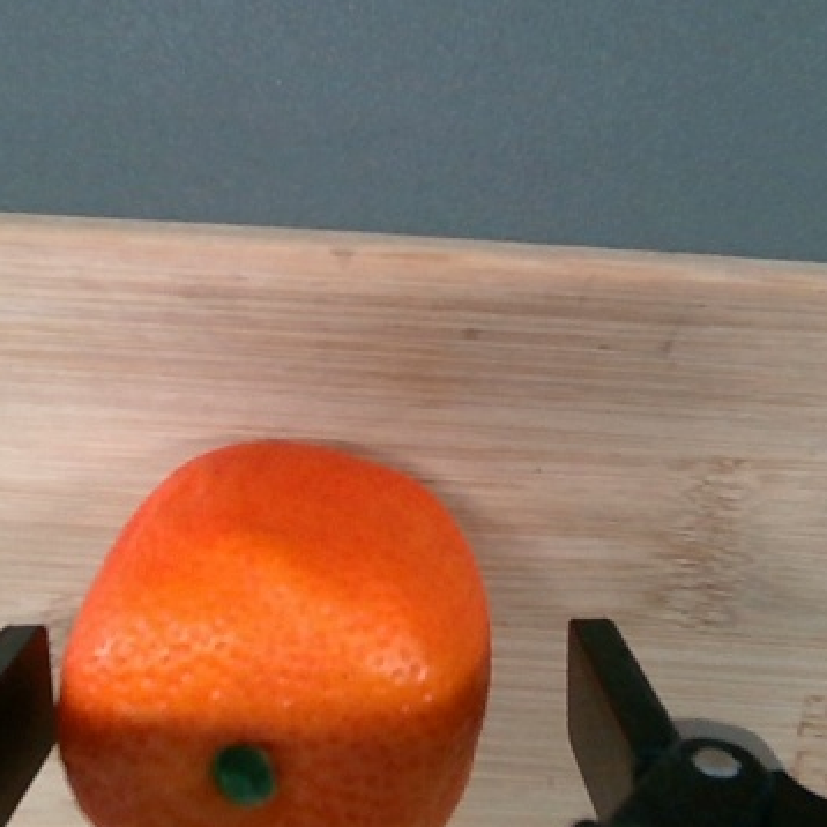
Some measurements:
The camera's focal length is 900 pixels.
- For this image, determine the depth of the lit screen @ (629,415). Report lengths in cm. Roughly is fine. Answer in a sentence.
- This image doesn't seem to have a lit screen in it.
- Give the straight-line distance between the orange @ (280,657) and the tool tip. Report lengths in cm. Roughly is fine. Answer in a sentence.
- Measured from the fingertips, the orange @ (280,657) is 5 centimetres away.
